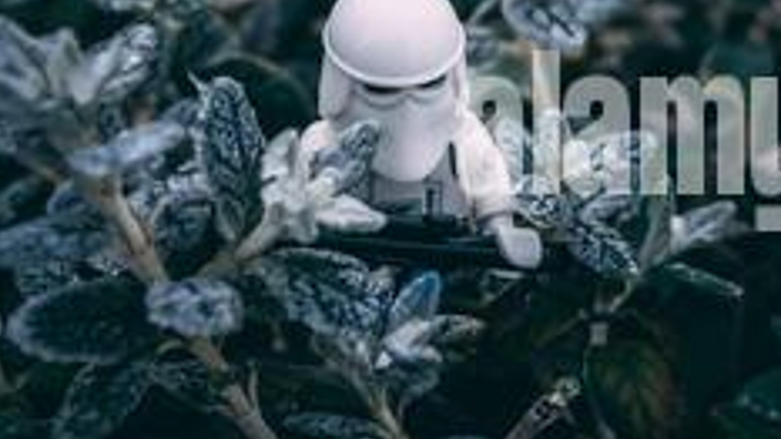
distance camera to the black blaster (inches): 9
